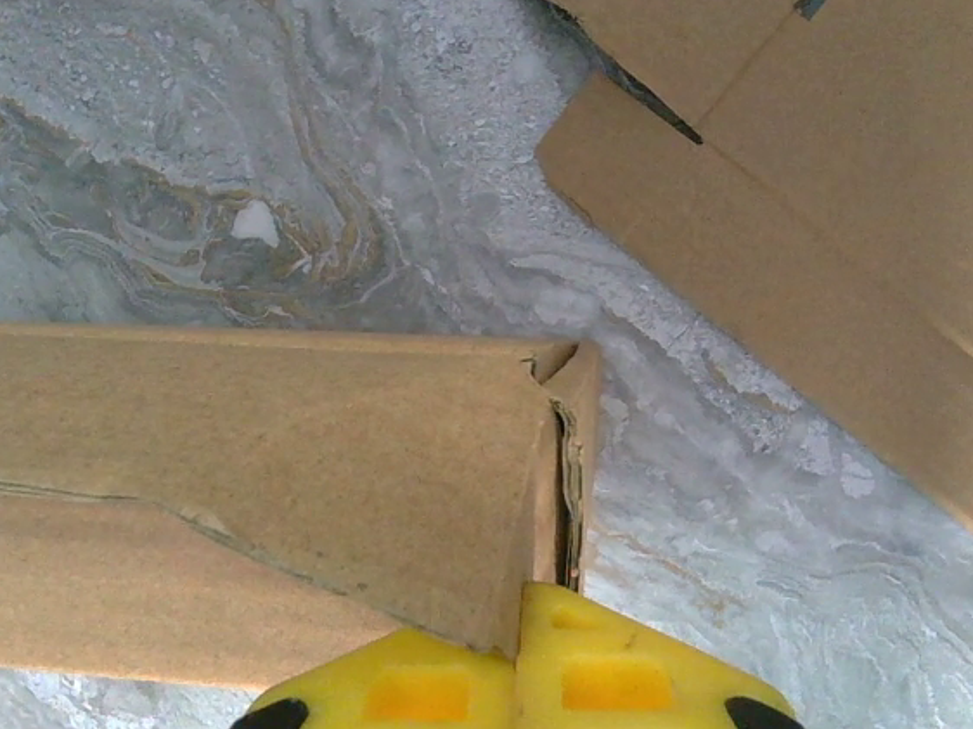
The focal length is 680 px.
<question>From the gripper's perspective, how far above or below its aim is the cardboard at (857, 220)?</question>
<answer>1.9 cm up</answer>
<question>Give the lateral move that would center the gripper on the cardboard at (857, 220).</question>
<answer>12.1 cm to the right</answer>
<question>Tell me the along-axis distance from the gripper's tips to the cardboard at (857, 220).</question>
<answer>16.3 cm</answer>
